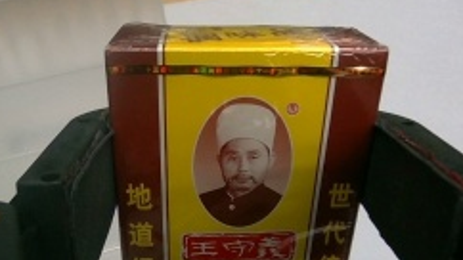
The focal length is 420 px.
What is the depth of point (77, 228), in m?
0.070
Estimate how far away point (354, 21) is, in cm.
36.8
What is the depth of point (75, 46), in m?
0.250
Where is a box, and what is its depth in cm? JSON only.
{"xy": [245, 102], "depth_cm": 8.4}
